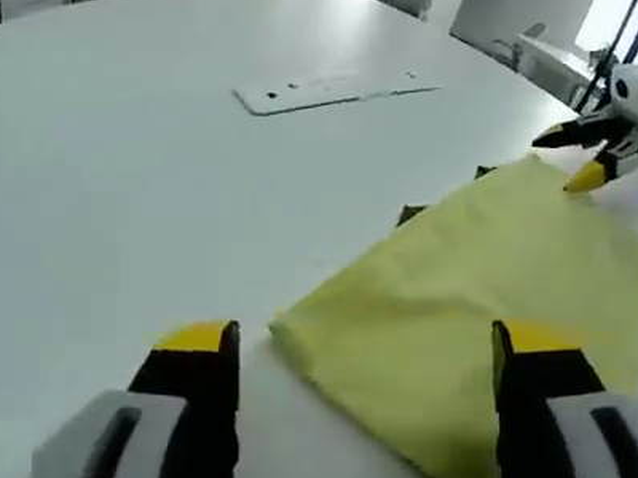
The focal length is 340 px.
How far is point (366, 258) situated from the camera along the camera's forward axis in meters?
0.188

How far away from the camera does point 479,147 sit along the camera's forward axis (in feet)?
1.064

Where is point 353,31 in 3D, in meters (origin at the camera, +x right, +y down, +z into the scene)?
(0.055, -0.379, 0.530)

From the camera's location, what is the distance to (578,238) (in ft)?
0.804

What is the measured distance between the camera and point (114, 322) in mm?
138

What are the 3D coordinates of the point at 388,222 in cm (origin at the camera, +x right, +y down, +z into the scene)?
(4.6, -1.1, 22.1)

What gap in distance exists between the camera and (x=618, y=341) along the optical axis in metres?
0.173

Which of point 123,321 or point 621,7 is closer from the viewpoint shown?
point 123,321

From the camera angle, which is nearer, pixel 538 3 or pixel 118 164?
pixel 118 164

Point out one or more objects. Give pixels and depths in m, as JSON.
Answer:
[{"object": "long white power strip", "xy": [334, 91], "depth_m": 0.332}, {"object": "yellow garment", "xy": [474, 303], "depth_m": 0.180}, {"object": "big white table", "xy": [75, 160], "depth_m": 0.195}]

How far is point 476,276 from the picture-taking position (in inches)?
7.68

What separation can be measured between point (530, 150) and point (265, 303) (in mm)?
377

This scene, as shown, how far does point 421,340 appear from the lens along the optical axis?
0.160 metres

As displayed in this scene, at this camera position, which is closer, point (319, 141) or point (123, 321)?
point (123, 321)

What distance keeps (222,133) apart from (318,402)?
0.668 feet

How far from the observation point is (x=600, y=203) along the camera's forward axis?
0.313 meters

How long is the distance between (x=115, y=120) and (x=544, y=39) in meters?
4.850

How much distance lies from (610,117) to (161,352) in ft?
1.507
